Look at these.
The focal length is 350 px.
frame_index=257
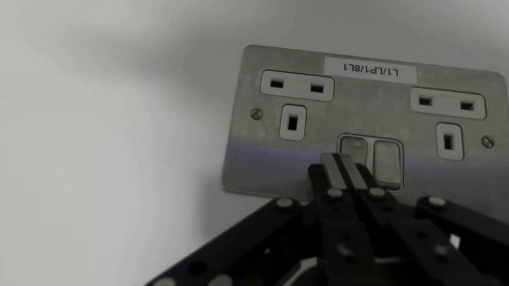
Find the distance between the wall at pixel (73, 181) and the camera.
17.9 cm
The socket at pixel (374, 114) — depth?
18.4 cm
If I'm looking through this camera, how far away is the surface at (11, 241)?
16.9 cm
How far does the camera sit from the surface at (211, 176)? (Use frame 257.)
17.7 cm
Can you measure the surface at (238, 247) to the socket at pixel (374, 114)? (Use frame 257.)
11.8 cm
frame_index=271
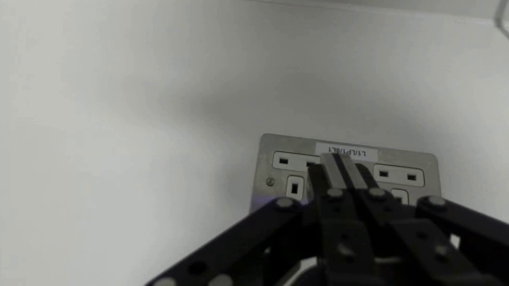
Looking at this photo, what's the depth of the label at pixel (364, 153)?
28.6 cm
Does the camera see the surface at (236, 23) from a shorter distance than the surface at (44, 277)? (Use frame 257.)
No
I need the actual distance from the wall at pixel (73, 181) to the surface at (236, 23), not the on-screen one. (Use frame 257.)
12.4 cm
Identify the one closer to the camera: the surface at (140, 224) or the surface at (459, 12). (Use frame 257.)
The surface at (140, 224)
